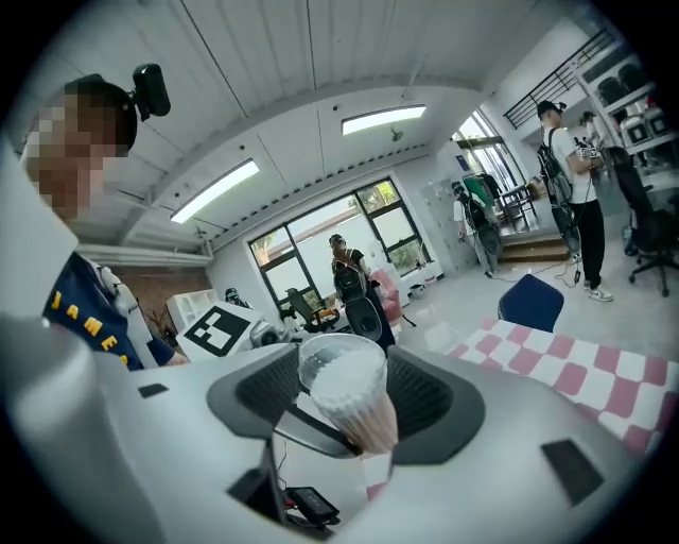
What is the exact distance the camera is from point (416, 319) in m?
2.221

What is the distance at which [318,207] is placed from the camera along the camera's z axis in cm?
341.5

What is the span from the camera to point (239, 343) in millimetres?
129

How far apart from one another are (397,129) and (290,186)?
221.9cm

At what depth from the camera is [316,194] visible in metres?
3.111

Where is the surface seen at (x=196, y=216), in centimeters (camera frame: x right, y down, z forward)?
(-229.7, -82.6, 199.6)

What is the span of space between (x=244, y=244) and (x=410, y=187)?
383.3 cm

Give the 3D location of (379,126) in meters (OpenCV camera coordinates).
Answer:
(0.635, -2.259, 2.038)

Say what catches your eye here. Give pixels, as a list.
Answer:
- lid (343,372)

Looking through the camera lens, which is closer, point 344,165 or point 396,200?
point 344,165

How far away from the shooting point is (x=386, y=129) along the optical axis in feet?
7.039

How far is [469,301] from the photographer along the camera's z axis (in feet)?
6.092

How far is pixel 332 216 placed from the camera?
11.262 ft

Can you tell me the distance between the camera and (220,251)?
3093 millimetres

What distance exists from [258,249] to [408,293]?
3364 mm

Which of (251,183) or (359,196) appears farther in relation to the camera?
(359,196)

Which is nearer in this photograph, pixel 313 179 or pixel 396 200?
pixel 313 179

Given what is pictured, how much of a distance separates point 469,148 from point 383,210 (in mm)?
3646
